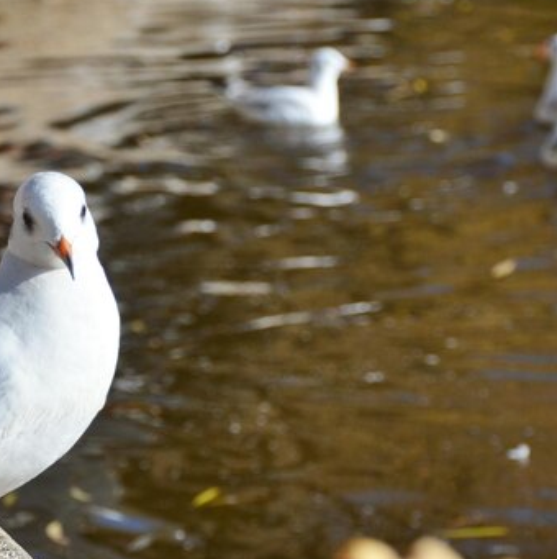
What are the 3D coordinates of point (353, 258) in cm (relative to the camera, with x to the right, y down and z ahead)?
(28, -8, 822)

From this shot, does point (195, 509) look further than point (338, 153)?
No

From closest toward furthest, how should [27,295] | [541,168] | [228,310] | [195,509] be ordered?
1. [27,295]
2. [195,509]
3. [228,310]
4. [541,168]

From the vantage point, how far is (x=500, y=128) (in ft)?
33.3

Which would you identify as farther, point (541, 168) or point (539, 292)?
point (541, 168)

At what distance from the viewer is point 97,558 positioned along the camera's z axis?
5.70m

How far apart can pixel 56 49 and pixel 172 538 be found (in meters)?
6.51

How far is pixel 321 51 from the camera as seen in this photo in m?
10.4

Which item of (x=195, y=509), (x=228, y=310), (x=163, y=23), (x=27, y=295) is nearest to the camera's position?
(x=27, y=295)

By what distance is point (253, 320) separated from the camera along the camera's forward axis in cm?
760

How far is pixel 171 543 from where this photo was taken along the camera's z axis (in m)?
5.81

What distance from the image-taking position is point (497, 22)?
1248 cm

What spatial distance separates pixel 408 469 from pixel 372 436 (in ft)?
0.92

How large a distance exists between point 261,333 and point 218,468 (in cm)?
120

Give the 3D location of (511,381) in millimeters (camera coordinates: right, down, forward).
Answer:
(736, 320, 6891)

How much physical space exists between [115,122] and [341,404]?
3.84 meters

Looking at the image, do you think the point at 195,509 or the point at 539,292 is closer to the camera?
the point at 195,509

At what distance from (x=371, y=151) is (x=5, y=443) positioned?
6.53 metres

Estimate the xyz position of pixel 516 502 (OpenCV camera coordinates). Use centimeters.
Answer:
(65, 61, 599)

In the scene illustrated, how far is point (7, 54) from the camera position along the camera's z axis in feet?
39.3

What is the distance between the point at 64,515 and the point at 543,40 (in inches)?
265

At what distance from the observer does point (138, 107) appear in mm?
10571

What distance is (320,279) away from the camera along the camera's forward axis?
799 cm
